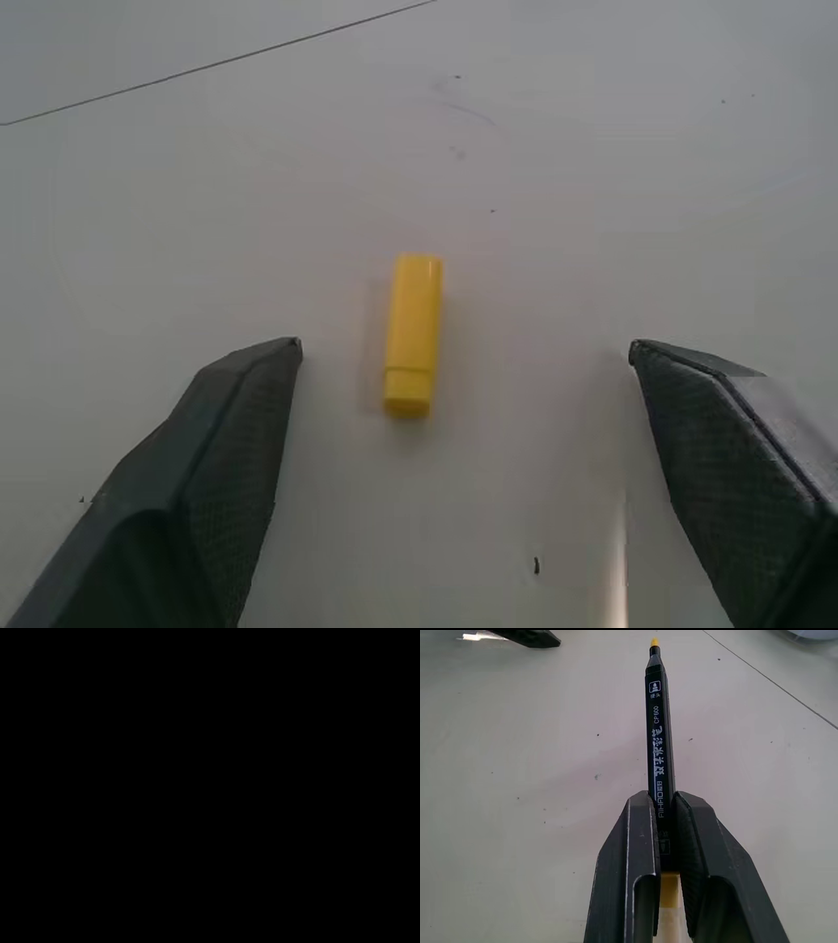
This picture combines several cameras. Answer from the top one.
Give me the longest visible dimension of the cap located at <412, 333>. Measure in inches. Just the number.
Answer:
1.2
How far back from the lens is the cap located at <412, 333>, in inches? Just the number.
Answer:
3.8
